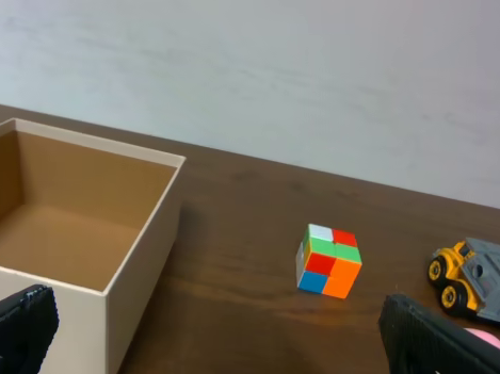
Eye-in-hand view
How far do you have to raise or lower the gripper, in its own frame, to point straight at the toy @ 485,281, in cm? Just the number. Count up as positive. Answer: -14.5
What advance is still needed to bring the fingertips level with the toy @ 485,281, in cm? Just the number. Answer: 19.2
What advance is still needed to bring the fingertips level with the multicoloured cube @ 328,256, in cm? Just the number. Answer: 20.1
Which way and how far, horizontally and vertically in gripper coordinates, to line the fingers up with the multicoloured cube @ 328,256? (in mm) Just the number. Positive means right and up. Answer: [106, -122]
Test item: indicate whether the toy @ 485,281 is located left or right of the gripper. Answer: right
